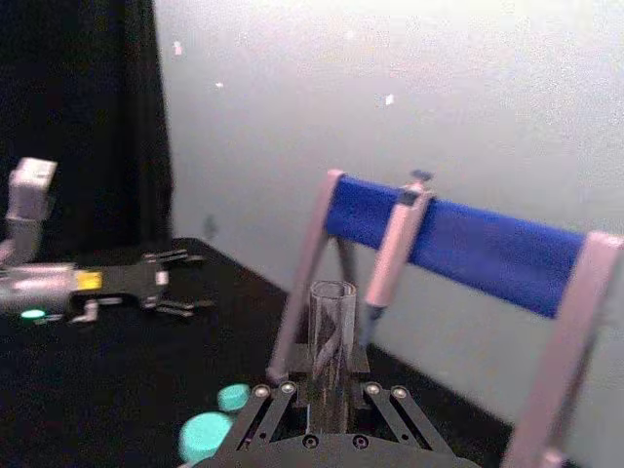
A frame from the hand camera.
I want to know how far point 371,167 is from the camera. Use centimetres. roughly 55.3 cm
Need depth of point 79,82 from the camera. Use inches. roughly 34.5 in
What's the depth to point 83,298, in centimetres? roughly 41.8 cm
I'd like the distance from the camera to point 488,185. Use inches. roughly 17.1 in
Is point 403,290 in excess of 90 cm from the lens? nope
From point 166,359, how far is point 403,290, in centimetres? roughly 34.7 cm
